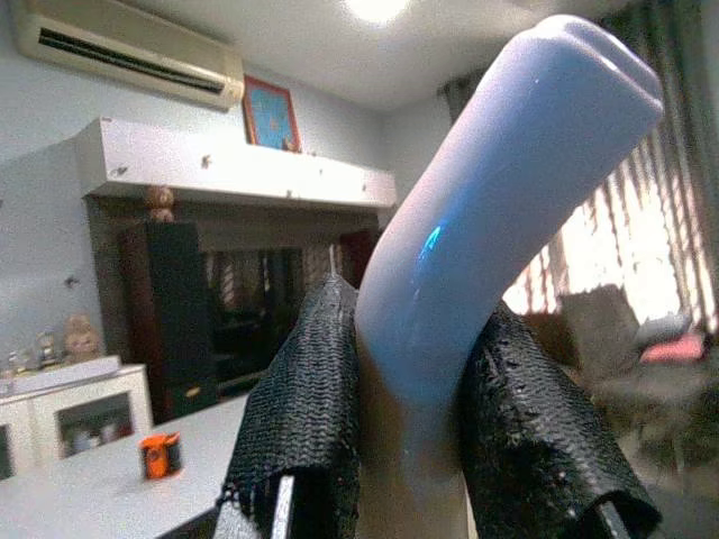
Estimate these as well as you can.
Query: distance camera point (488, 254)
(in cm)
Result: It's roughly 6.8 cm from the lens.
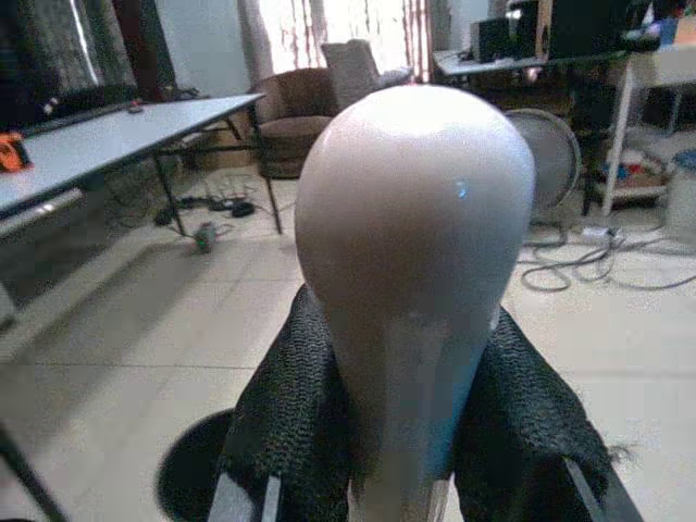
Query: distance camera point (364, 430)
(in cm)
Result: It's roughly 6.5 cm from the lens.
